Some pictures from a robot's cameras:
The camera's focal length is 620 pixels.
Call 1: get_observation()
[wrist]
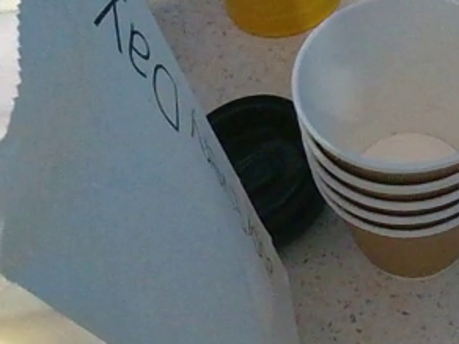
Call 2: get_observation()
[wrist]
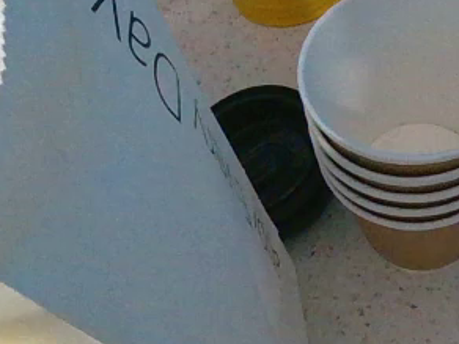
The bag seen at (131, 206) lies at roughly 5.2 inches from the camera.
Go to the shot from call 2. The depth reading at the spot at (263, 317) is 8.9 inches.
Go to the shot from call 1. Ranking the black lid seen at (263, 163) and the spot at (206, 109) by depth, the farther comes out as the spot at (206, 109).
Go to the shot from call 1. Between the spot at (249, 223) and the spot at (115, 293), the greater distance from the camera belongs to the spot at (249, 223).
